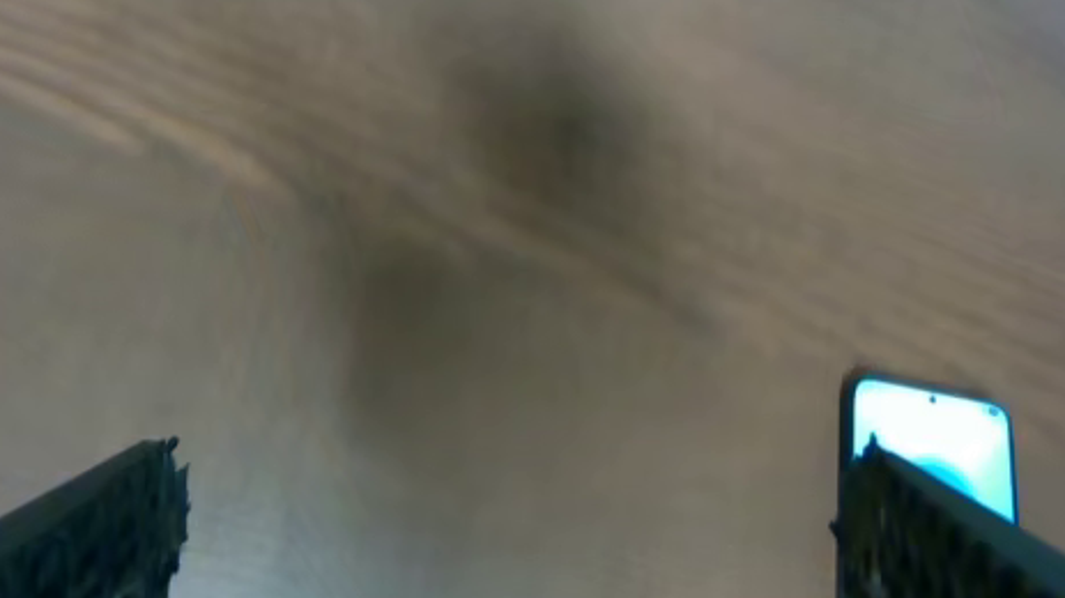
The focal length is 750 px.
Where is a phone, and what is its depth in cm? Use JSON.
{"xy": [939, 426], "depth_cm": 30.7}
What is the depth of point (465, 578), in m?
0.259
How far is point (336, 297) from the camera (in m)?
0.283
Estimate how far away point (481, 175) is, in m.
0.311
